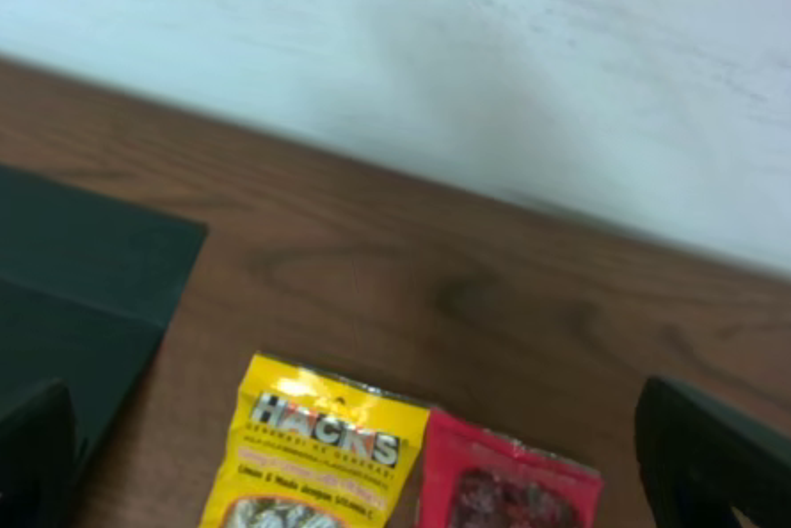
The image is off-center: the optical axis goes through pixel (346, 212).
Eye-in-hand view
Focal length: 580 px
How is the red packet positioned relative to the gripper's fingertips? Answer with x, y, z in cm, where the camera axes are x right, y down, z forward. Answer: (8.9, 12.3, 23.1)
